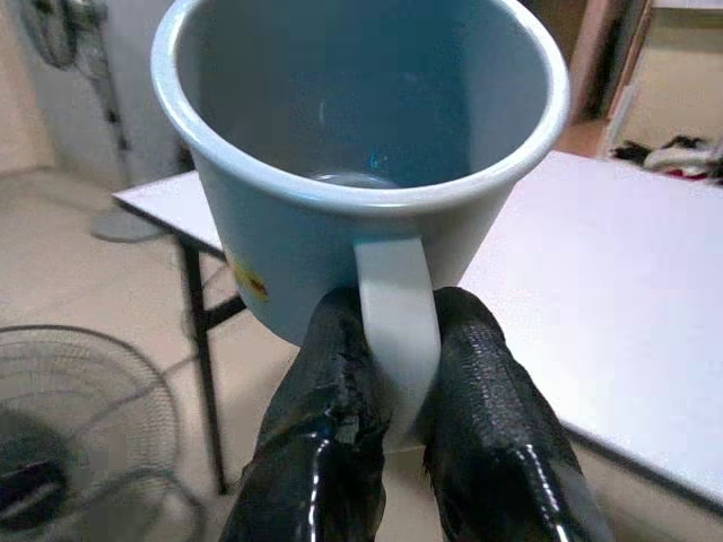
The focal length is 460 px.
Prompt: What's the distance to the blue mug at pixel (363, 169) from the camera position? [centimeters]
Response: 16.1 cm

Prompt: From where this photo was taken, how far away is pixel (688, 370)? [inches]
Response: 13.8 in

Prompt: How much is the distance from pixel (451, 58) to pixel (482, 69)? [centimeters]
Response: 1.1 cm

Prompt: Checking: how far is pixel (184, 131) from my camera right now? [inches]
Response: 3.0 in

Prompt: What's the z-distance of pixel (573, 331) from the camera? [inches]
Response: 15.4 in

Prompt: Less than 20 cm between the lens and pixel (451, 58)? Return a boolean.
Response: True

